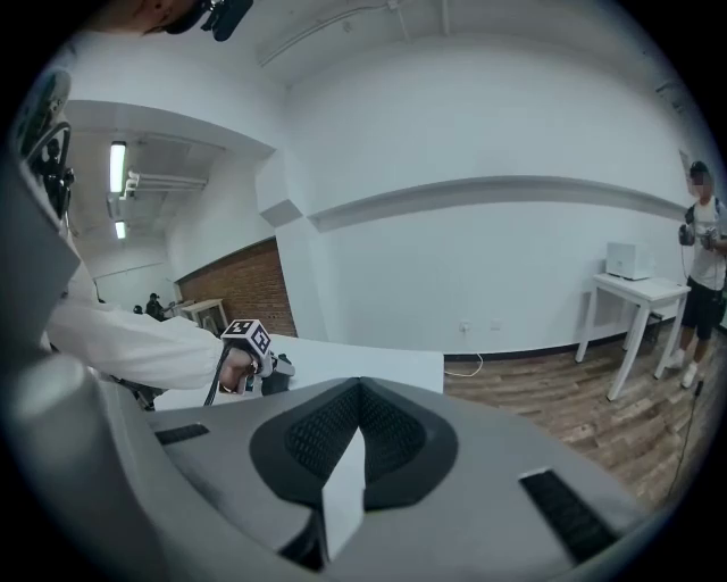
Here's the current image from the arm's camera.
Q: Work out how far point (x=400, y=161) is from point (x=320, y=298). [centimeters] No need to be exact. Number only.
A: 116
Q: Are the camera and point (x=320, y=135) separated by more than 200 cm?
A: No
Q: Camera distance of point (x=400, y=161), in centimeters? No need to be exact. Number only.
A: 98
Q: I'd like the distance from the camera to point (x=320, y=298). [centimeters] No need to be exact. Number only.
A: 137
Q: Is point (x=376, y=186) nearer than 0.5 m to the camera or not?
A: No
